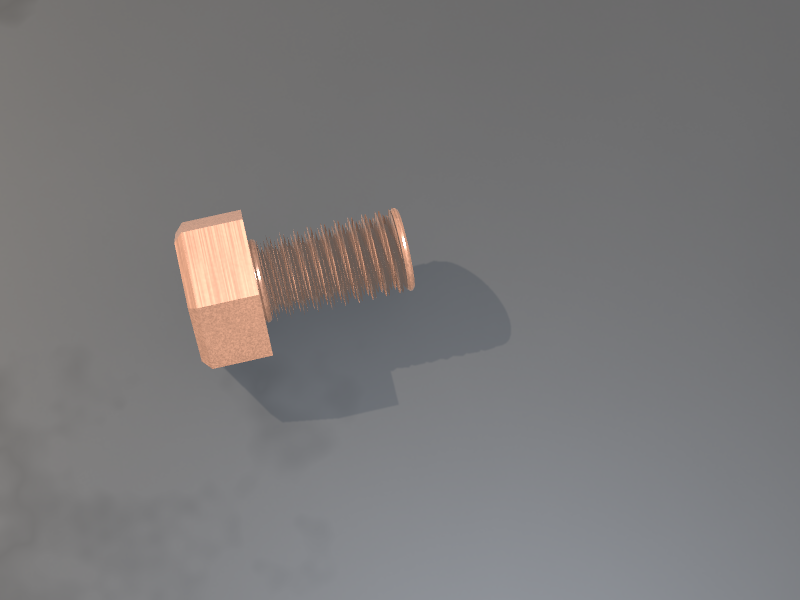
Query: At what distance from the camera does the bolt located at column 272, row 277 appear? (Unit: centimeters)
Result: 39.6 cm
Query: How far does pixel column 726, row 441 lie from the point of view of this shot? (Unit: centimeters)
Result: 40.5 cm
Query: From this vantage point, how far off is pixel column 479, row 159? (Unit: centimeters)
Result: 42.9 cm
Query: Find the distance between pixel column 68, row 377 and the camera. (Unit: centimeters)
Result: 41.1 cm
Query: How far is pixel column 479, row 159 located from the bolt located at column 272, row 277? (Unit: centimeters)
Result: 6.4 cm
Query: What's the distance from my viewpoint to pixel column 290, row 251? (Unit: centimeters)
Result: 39.7 cm
Query: Can you estimate how far pixel column 290, row 251 is from pixel column 275, row 299? (Unit: centimeters)
Result: 1.1 cm
Query: What's the depth to pixel column 522, row 308? (Unit: centimeters)
Result: 41.6 cm
